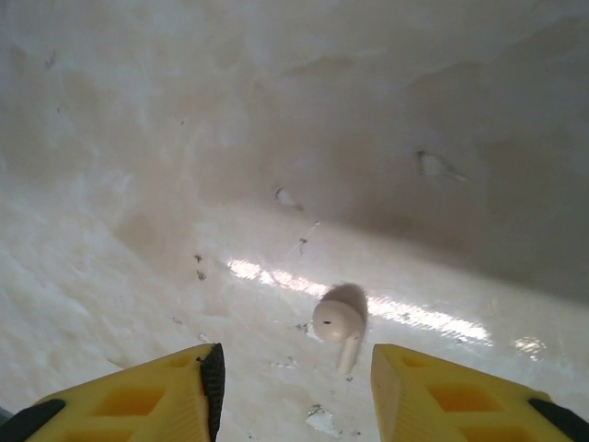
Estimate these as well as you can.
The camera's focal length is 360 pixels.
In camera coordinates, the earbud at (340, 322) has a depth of 128 millimeters.
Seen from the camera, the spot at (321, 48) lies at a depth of 116 millimeters.
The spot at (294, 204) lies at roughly 134 millimeters from the camera.
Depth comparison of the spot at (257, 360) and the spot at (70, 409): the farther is the spot at (257, 360).
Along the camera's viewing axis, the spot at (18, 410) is 253 millimeters out.
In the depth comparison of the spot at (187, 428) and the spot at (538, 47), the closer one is the spot at (187, 428).
